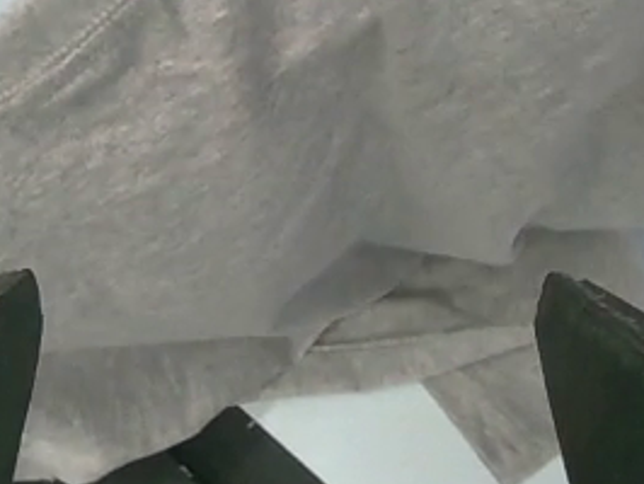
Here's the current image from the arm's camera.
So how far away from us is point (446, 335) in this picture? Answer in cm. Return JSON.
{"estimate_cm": 44.8}

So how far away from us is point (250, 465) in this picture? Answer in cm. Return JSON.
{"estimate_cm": 47.9}

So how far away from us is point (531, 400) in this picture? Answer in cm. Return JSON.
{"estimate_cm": 44.5}

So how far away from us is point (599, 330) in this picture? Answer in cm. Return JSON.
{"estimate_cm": 12.4}

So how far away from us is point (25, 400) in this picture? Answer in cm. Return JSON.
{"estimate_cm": 14.3}

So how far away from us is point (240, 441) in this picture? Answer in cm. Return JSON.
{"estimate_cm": 48.4}

